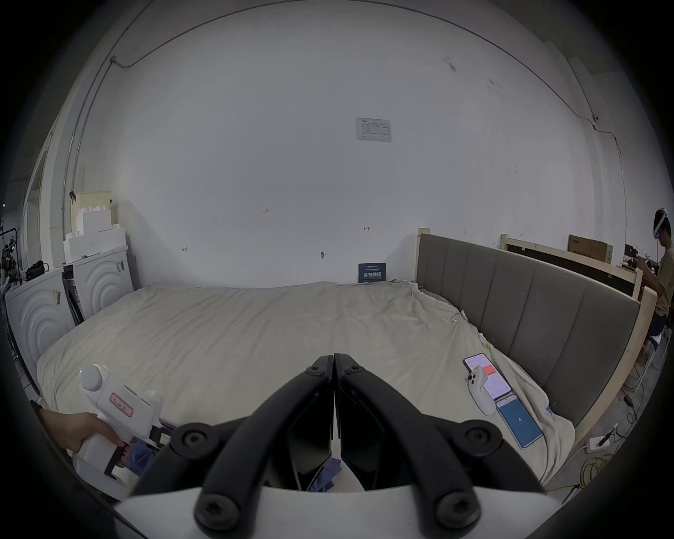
In camera coordinates, point (419, 260) has a depth of 112.2 centimeters.
In camera coordinates, point (391, 122) has a depth of 101.8 centimeters.
In camera coordinates, point (379, 171) has a depth of 110.5 centimeters.
In camera coordinates, point (230, 322) has a depth of 72.5 centimeters.
In camera coordinates, point (401, 298) has a depth of 91.4 centimeters.
In camera coordinates, point (257, 187) has a depth of 108.5 centimeters.
